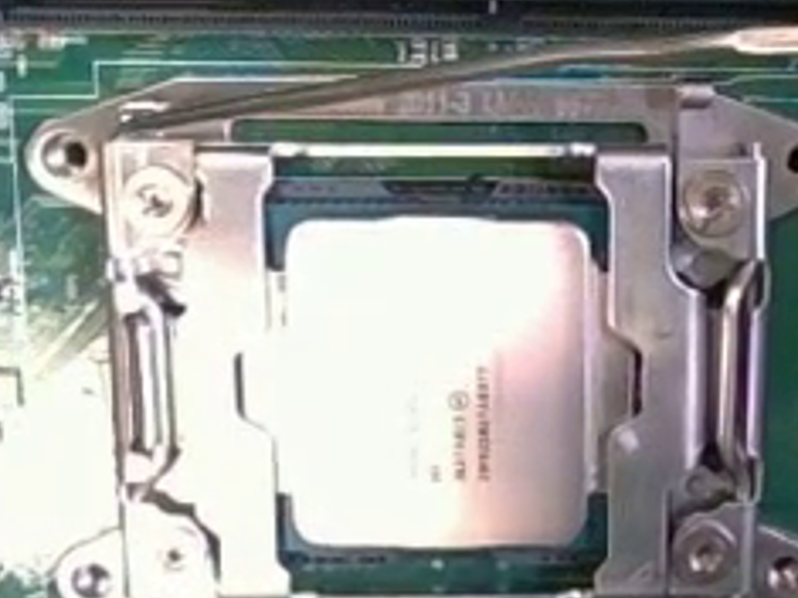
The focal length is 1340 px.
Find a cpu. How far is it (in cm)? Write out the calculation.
Position in the image: (439, 392)
Endpoints: (424, 215), (424, 548)
Span in the image = 548 - 215 = 333 px
Real span ≈ 4.2 cm
Depth = focal length · real span / span in the image = 1340 · 4.2 / 333 = 16.9 cm
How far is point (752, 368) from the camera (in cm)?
17.2
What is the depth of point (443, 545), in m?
0.171
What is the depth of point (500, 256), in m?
0.164
